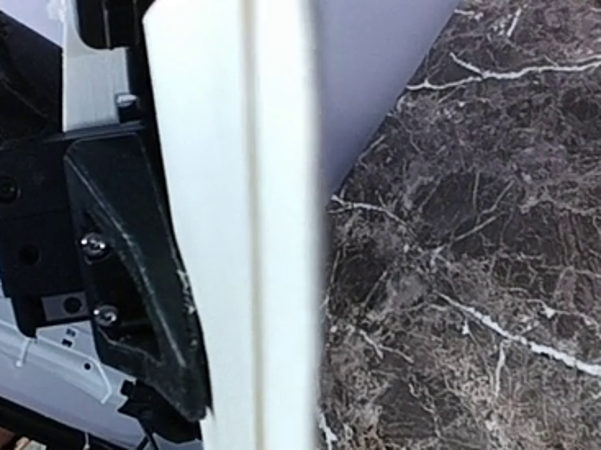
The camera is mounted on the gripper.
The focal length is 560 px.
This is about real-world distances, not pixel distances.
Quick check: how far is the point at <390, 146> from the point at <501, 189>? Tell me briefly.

It's about 200 mm.

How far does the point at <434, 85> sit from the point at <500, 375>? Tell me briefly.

About 356 mm, straight-line.

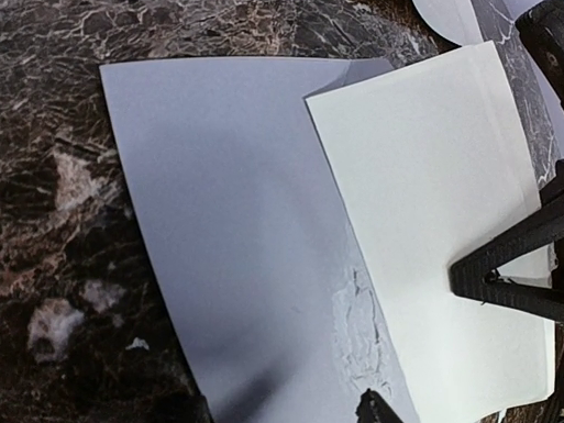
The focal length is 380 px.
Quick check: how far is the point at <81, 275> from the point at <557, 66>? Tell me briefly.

It's about 180 mm.

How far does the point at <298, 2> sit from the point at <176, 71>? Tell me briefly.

About 72 mm, straight-line.

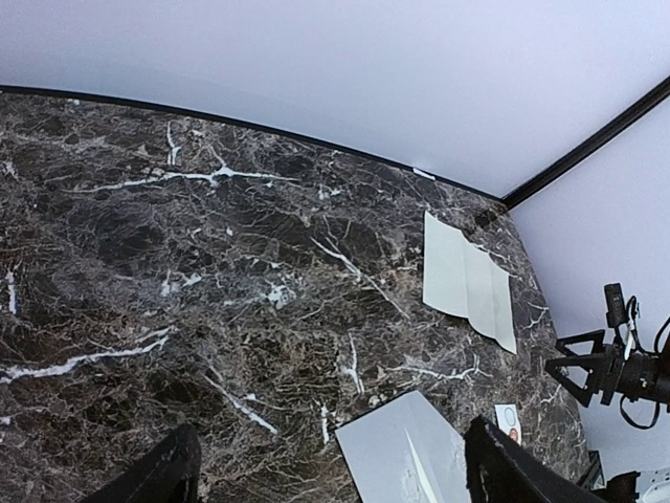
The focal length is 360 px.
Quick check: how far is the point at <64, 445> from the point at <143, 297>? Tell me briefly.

It's about 151 mm.

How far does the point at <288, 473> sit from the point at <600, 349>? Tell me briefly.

About 447 mm, straight-line.

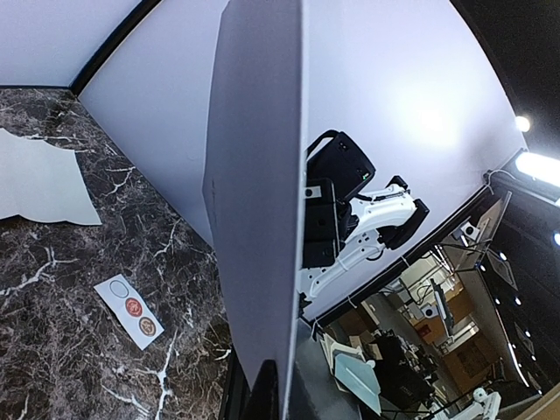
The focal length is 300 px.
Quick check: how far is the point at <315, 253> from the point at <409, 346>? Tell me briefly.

It's about 3756 mm.

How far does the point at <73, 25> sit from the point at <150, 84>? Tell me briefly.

About 270 mm, straight-line.

